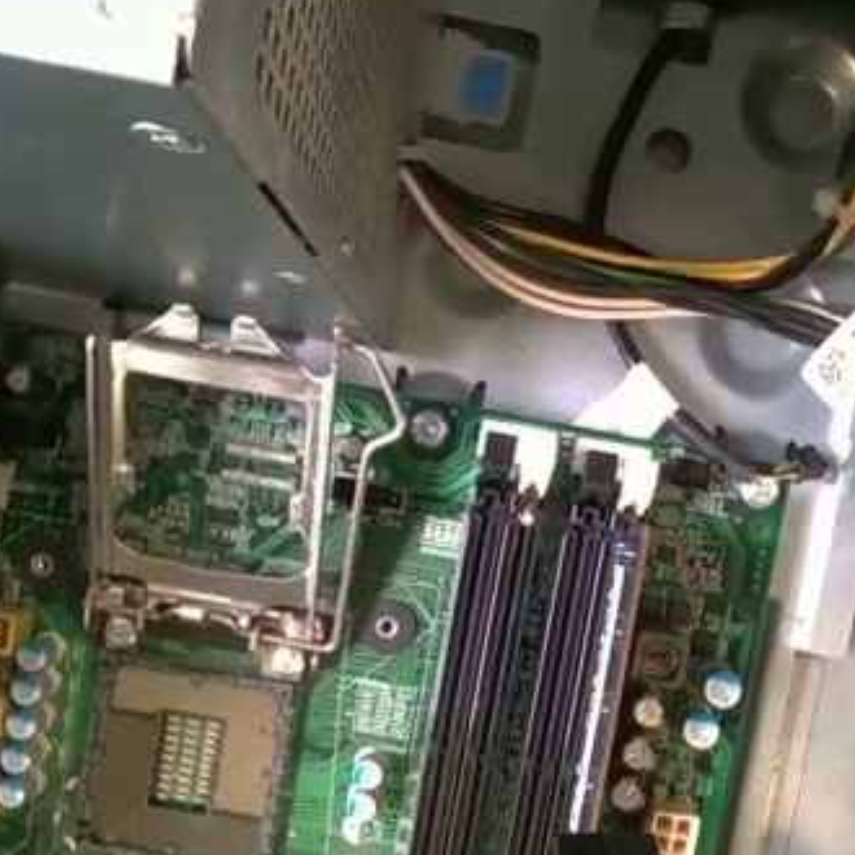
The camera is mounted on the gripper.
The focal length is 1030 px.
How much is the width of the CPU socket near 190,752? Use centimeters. 4.1 cm
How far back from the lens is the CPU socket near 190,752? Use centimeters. 22.2 cm
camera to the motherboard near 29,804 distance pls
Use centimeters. 22.2 cm
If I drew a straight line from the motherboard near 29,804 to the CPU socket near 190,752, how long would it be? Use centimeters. 3.7 cm
